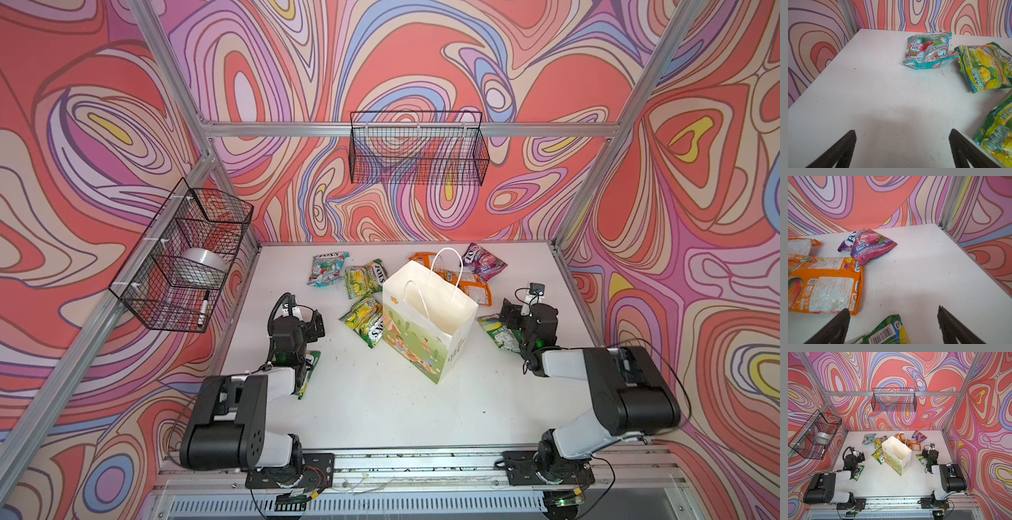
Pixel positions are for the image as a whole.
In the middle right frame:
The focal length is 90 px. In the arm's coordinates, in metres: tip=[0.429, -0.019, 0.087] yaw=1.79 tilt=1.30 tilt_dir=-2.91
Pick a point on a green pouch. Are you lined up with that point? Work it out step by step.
Green pouch: pixel (888, 333)
Going straight down, the gripper lands at: (892, 330)
Error right in the picture ≈ -0.006 m
Error up in the picture ≈ -0.004 m
Picture right, in the arm's axes = (cos(yaw), sin(yaw)) = (cos(1.79), sin(1.79)) = (-0.217, 0.976)
Picture up, in the arm's axes = (-sin(yaw), cos(yaw)) = (-0.976, -0.217)
Move = error right × picture right + error up × picture up = -0.006 × (-0.217, 0.976) + (-0.004) × (-0.976, -0.217) = (0.005, -0.005) m
Goal = tip + move = (0.429, -0.019) + (0.005, -0.005) = (0.434, -0.024) m
Distance to move = √(0.005² + (-0.005)²) = 0.007 m
Lined up (within 0.02 m)? 0.007 < 0.02, so yes
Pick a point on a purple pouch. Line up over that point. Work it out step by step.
Purple pouch: pixel (870, 245)
Going straight down, the gripper lands at: (892, 330)
Error right in the picture ≈ -0.053 m
Error up in the picture ≈ 0.162 m
Picture right, in the arm's axes = (cos(yaw), sin(yaw)) = (cos(1.79), sin(1.79)) = (-0.217, 0.976)
Picture up, in the arm's axes = (-sin(yaw), cos(yaw)) = (-0.976, -0.217)
Move = error right × picture right + error up × picture up = -0.053 × (-0.217, 0.976) + 0.162 × (-0.976, -0.217) = (-0.147, -0.087) m
Goal = tip + move = (0.429, -0.019) + (-0.147, -0.087) = (0.282, -0.106) m
Distance to move = √((-0.147)² + (-0.087)²) = 0.171 m
Lined up to begin with (within 0.02 m)? 0.171 ≥ 0.02, so no
